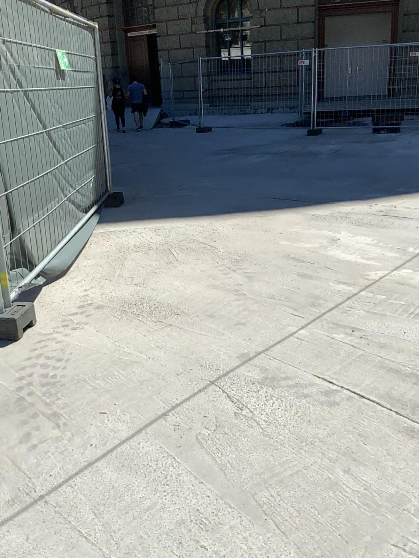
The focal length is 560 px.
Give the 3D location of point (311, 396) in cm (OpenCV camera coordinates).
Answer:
(45, 53, 252)

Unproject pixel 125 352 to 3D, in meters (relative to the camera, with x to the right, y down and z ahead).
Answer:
(-0.45, 0.39, 2.97)

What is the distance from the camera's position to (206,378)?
2701mm

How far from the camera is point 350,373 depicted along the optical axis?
2.71m

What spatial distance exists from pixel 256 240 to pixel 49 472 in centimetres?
314

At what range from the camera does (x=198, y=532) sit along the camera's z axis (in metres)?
1.81

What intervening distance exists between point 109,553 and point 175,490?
1.08 feet

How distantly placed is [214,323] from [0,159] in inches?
62.9

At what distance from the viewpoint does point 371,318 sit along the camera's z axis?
3323 millimetres

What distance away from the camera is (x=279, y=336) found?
312cm

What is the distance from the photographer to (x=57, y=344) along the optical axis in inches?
121

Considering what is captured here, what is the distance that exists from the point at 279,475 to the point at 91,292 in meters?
2.12

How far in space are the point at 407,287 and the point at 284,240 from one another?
52.7 inches

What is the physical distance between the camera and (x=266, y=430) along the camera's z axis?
2.30m

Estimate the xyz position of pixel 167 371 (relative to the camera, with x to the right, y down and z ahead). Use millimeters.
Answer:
(-210, 457, 2779)

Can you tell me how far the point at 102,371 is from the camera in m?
2.79

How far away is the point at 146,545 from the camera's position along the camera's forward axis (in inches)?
69.6
